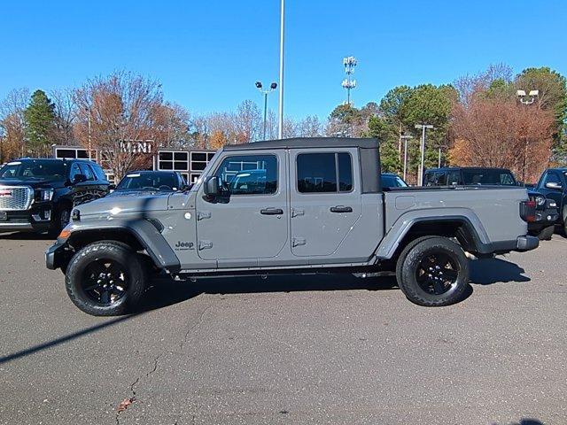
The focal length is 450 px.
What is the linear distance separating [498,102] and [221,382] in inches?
1262

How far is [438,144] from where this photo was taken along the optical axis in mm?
49469

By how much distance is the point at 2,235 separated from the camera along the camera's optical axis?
11.8 metres

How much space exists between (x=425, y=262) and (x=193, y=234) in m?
2.84

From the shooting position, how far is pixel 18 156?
1918 inches

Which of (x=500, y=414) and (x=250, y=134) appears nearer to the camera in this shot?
(x=500, y=414)

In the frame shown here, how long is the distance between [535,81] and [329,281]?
155 ft

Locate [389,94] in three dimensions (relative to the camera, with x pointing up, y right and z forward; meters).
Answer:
(13.93, 12.47, 52.91)

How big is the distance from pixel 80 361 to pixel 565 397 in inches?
154

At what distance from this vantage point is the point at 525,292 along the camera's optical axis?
6.15 metres

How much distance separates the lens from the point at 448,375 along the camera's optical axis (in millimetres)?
3662

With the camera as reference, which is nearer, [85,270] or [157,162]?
[85,270]

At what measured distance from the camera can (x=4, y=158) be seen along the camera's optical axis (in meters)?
47.0

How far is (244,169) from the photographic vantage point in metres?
5.32

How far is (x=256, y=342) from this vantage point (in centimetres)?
439

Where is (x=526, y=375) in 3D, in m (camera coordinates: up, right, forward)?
(-1.33, 1.97, 3.65)

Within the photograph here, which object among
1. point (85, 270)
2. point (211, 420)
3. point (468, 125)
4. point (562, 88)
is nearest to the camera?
point (211, 420)

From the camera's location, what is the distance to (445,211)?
5375mm

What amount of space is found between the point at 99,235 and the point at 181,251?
39.4 inches

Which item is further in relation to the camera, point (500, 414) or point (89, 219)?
point (89, 219)

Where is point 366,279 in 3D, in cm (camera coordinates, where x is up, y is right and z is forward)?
(-102, 127, 688)

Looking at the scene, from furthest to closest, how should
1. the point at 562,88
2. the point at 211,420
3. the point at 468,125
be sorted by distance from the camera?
the point at 562,88
the point at 468,125
the point at 211,420

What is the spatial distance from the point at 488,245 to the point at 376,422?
3.24 meters
